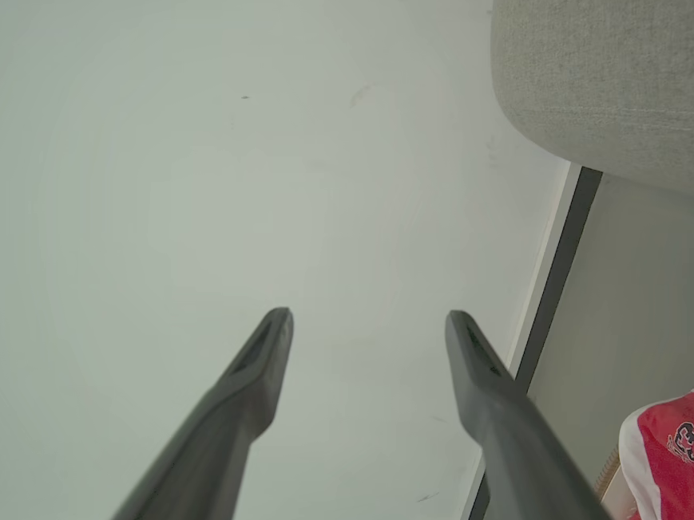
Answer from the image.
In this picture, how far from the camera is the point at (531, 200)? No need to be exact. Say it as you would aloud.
six hundred seventy millimetres
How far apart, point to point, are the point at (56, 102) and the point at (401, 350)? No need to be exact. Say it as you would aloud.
six hundred seventy-eight millimetres
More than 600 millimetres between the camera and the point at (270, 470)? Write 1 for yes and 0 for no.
1
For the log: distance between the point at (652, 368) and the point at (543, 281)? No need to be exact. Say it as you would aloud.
two hundred thirty-eight millimetres
